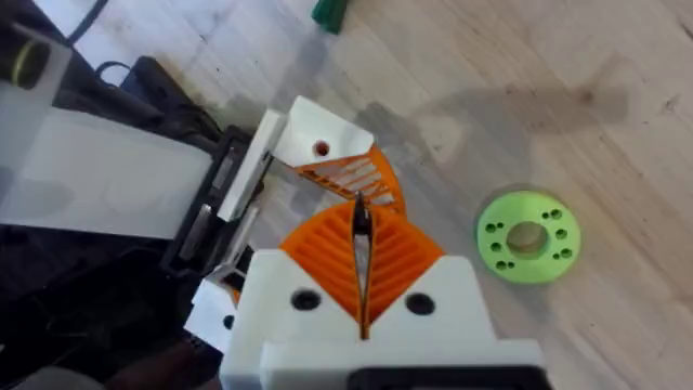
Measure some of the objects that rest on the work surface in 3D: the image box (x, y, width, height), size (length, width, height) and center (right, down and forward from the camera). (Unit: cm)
- green round disc: [476, 191, 104, 93]; [8.8, 8.6, 2.0]; [17.0, 3.8, 37.4] cm

